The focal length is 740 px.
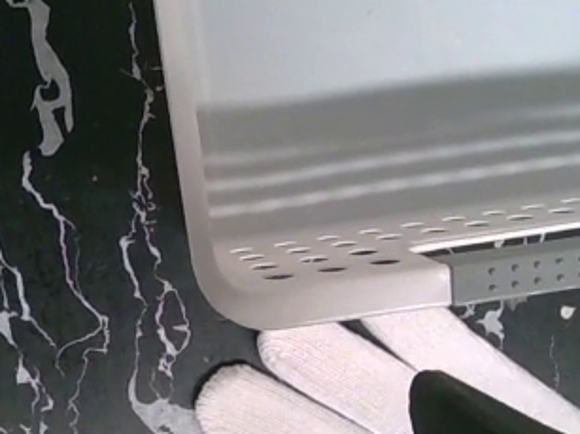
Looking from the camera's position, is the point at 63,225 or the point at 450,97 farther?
the point at 450,97

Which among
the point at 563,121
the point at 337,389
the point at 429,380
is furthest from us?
the point at 563,121

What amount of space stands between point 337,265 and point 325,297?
20mm

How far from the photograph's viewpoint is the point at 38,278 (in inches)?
9.76

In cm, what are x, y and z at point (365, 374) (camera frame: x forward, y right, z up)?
(27.3, 2.7, -5.8)

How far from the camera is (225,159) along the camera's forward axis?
0.259m

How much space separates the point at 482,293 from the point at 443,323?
7.9 centimetres

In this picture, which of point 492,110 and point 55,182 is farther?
point 492,110

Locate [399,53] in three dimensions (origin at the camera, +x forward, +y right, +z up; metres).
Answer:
(0.275, 0.037, 0.057)

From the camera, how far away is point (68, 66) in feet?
0.815

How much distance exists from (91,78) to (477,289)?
0.143m

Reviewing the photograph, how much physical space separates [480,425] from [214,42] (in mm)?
176

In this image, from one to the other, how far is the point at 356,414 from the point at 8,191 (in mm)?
148

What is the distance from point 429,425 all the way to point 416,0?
0.581 ft

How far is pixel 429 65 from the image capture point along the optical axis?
27.8 centimetres

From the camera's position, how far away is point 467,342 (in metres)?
0.278

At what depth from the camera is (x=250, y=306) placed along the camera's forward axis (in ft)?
0.593

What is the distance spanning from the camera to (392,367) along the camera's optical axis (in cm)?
27.5

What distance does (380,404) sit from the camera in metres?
0.275

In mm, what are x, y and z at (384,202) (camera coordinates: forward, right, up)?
(275, 33, 4)

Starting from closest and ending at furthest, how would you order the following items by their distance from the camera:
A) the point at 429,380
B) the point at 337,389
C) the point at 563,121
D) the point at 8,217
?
the point at 429,380
the point at 8,217
the point at 337,389
the point at 563,121

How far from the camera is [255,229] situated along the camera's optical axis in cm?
26.2

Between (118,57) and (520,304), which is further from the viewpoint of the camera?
(520,304)
